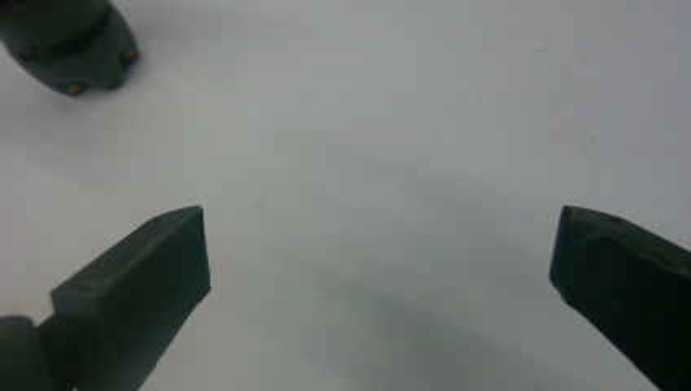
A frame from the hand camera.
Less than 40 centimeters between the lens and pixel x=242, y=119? yes
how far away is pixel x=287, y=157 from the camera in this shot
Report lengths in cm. approx. 19.0 centimeters
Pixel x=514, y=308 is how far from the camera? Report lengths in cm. approx. 14.7 centimeters
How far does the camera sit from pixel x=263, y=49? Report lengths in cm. approx. 22.9 centimeters
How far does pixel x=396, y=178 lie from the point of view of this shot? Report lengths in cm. approx. 17.9 centimeters
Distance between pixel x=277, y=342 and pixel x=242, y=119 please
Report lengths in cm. approx. 12.3 centimeters
